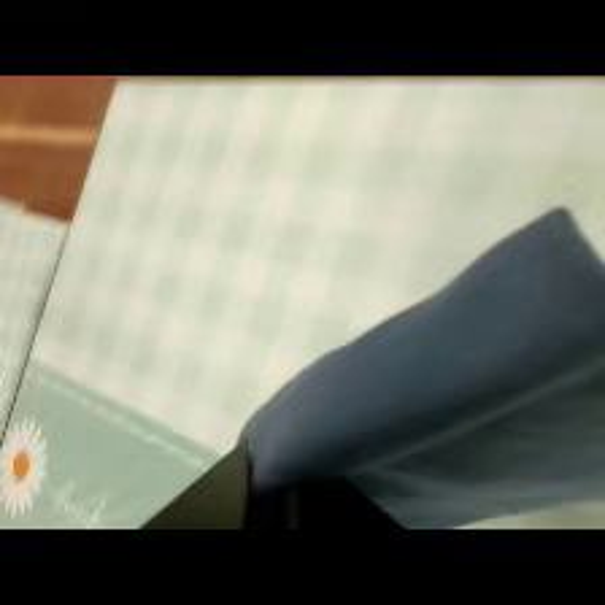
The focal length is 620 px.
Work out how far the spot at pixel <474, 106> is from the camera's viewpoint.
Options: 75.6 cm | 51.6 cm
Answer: 51.6 cm
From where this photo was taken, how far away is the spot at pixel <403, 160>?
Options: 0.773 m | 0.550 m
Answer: 0.550 m
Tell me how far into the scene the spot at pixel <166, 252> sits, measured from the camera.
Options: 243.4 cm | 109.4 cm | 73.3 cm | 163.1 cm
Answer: 73.3 cm
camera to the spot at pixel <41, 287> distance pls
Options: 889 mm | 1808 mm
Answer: 889 mm
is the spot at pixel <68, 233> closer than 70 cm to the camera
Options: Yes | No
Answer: No
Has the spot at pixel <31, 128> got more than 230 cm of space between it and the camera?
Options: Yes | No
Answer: No
